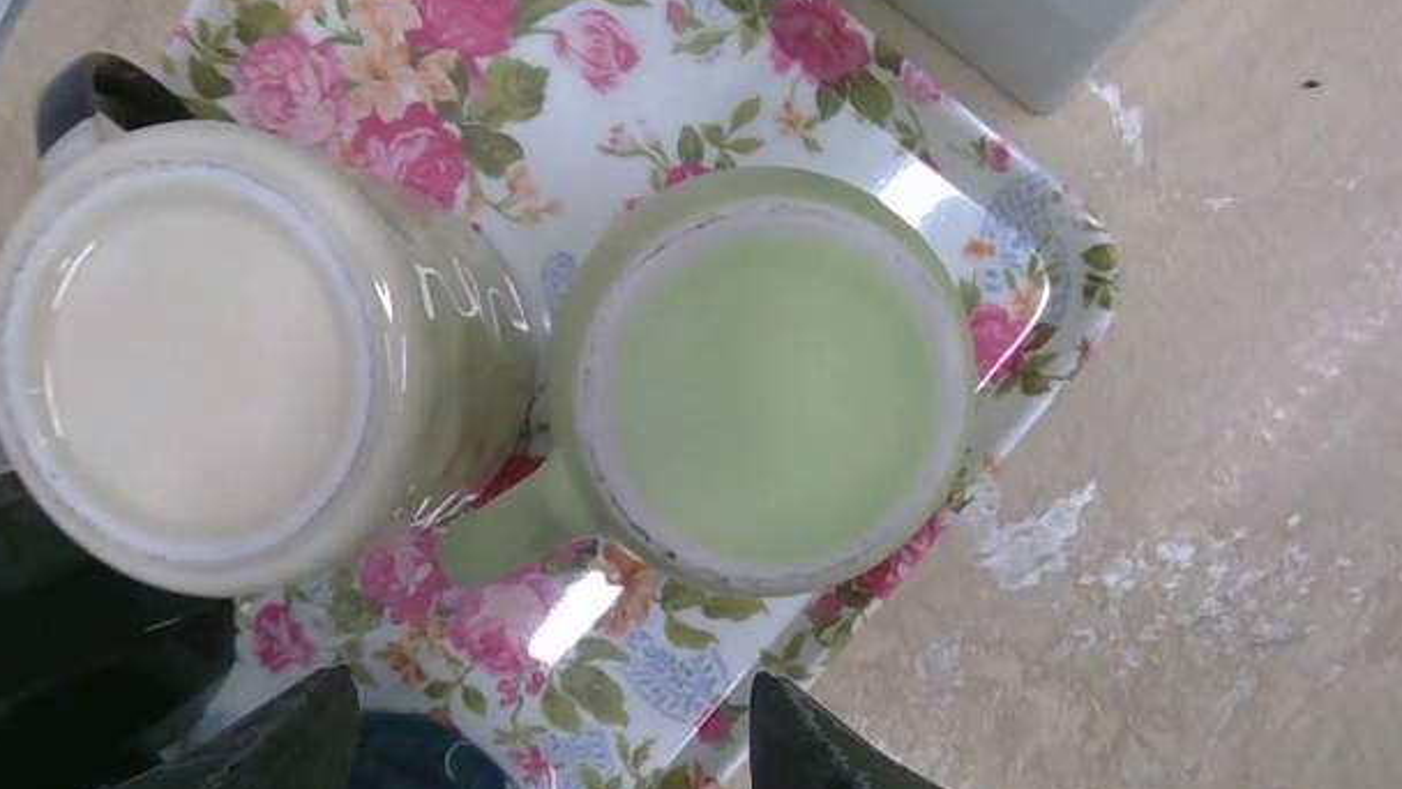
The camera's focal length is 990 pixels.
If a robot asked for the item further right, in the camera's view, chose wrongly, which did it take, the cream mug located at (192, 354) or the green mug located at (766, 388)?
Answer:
The cream mug.
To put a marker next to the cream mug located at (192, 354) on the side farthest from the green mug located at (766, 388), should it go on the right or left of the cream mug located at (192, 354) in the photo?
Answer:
Left.
